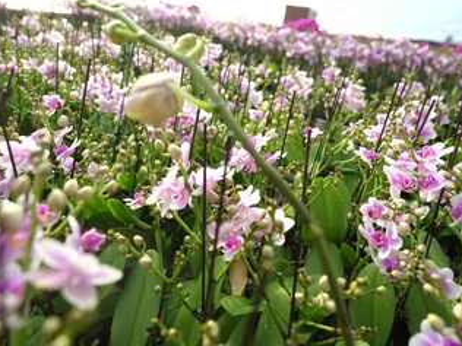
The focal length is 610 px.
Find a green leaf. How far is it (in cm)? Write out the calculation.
Location: (331, 206)
Endpoints: (328, 178), (335, 241)
Apparent size = sqrt((335 - 328)^2 + (241 - 178)^2) = 63 px
True size: about 9.0 cm
Depth = focal length * true size / apparent size = 610 * 9.0 / 63 = 87.1 cm
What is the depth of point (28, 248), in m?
0.375
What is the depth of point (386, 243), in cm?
67.5
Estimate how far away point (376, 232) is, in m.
0.692
